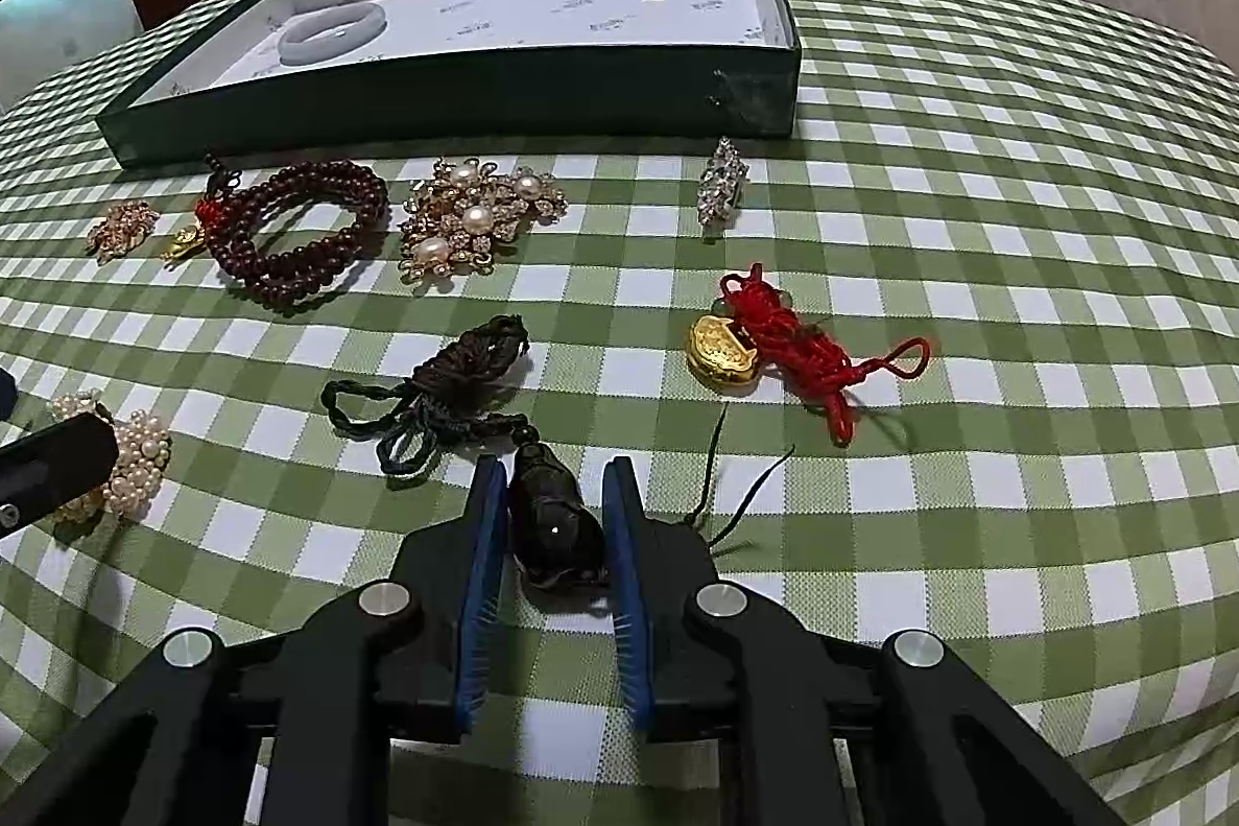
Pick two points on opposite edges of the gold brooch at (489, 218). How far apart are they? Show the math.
Physical size ≈ 4.8 cm
Edge pixels: (405, 222), (561, 216)
Size in pixels = √((561 - 405)² + (222 - 216)²) = 156 px
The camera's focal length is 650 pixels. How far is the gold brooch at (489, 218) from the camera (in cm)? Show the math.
Depth = focal length · physical size / size in pixels = 650 · 4.8 / 156 = 20.0 cm
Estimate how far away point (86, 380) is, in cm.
17.6
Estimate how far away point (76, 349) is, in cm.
18.8
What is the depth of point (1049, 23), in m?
0.293
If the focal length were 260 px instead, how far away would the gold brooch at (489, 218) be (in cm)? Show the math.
Depth = focal length · physical size / size in pixels = 260 · 4.8 / 156 = 8.0 cm
